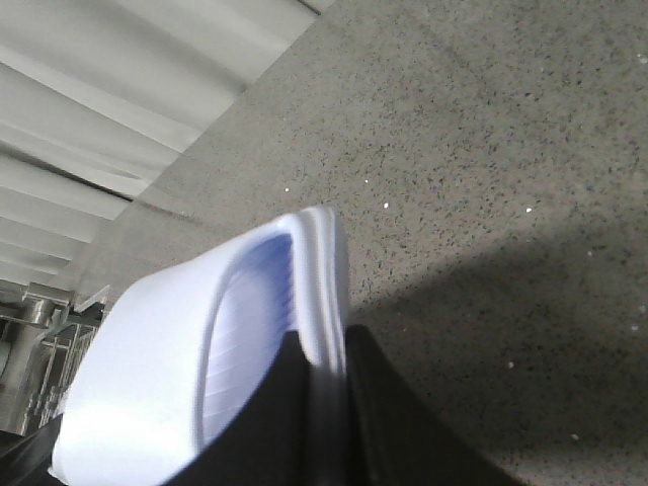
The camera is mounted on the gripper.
Operator: Please determine whether the point at column 312, row 71 is closer to the camera than the point at column 553, row 347. (yes/no)
Robot: No.
Operator: Looking at this photo, would you say the point at column 509, row 22 is nearer to the camera than the point at column 216, row 28? (yes/no)
Robot: Yes.
Operator: What depth would a depth sensor at the camera report for the point at column 315, row 92?
Robot: 52.5 cm.
Operator: What is the depth value of the point at column 458, row 91?
Robot: 35.1 cm.
